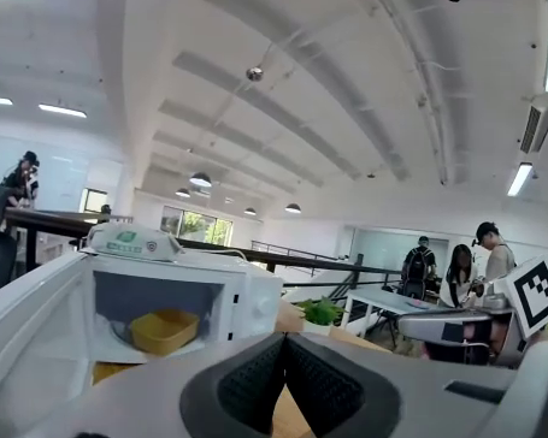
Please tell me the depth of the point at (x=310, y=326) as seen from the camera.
55 centimetres
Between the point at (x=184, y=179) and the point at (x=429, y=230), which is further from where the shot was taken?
the point at (x=184, y=179)
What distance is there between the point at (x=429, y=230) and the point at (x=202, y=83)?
585 centimetres
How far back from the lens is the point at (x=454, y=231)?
318 centimetres
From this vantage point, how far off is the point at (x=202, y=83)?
300 centimetres
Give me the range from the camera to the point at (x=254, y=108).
357 centimetres
